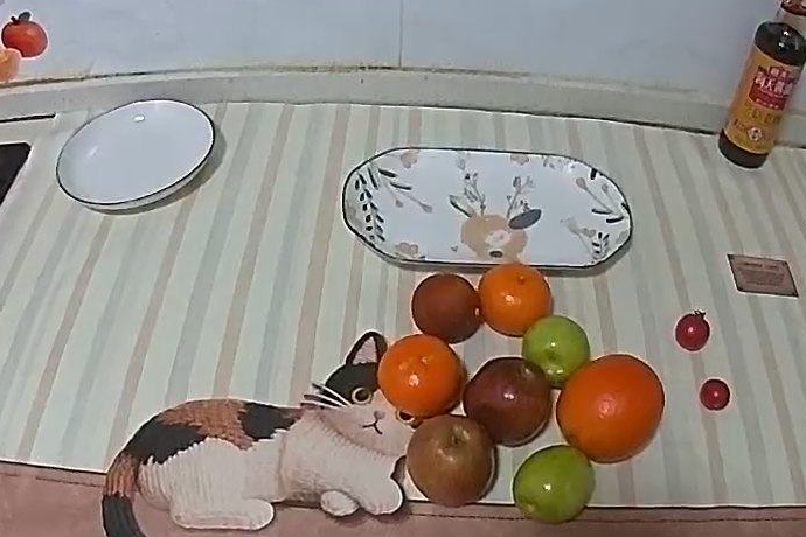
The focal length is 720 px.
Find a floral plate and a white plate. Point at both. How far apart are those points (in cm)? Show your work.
Floral plate: pixel (424, 204), depth ≈ 68.3 cm
White plate: pixel (139, 152), depth ≈ 73.7 cm
Gap across the image ≈ 31.5 cm
Depth gap = 73.7 - 68.3 = 5.4 cm
Straight-line distance = √(gap across the image² + depth gap²) = √(31.5² + 5.4²) = 32.0 cm
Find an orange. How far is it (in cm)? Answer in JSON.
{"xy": [606, 405], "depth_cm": 49.4}
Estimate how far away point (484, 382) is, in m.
0.52
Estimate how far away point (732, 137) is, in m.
0.72
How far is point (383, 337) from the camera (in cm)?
60.4
